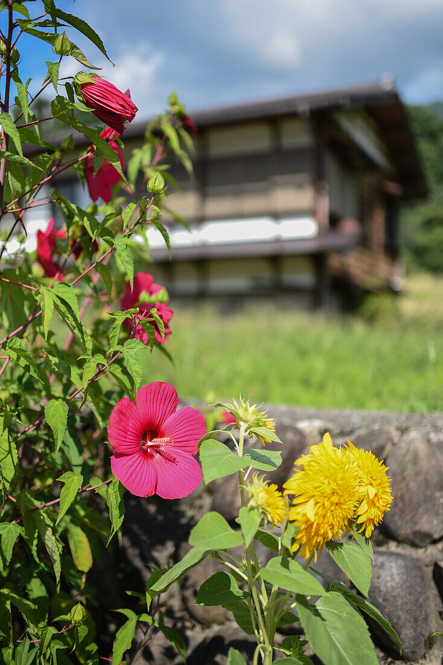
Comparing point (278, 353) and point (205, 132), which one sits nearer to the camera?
point (278, 353)

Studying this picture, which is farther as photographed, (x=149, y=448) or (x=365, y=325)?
(x=365, y=325)

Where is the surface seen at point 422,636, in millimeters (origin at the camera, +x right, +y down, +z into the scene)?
(513, 775, 1358)

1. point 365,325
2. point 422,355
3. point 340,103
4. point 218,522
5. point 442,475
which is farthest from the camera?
point 340,103

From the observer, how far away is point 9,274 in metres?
1.11

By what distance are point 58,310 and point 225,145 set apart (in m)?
10.3

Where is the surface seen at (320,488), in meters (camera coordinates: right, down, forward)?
(0.15, 0.23, 0.78)

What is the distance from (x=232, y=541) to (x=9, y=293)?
0.73 meters

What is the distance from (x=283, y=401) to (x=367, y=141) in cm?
1054

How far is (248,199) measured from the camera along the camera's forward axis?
10.3 m

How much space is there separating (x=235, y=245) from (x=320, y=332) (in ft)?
15.3

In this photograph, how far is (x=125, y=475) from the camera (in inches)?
36.7

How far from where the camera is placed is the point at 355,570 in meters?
0.86

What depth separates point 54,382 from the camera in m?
1.45

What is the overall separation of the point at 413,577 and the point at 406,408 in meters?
1.04

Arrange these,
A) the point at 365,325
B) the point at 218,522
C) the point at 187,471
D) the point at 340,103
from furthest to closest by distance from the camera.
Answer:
1. the point at 340,103
2. the point at 365,325
3. the point at 187,471
4. the point at 218,522

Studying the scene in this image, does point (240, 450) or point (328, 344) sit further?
point (328, 344)

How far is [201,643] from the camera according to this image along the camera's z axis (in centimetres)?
149

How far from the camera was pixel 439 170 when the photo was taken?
117ft

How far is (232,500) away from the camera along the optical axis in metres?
1.67

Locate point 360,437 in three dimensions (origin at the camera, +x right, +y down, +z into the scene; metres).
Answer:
(0.45, 0.34, 1.72)

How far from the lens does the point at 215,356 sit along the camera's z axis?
4.41 m

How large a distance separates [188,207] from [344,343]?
6687 millimetres
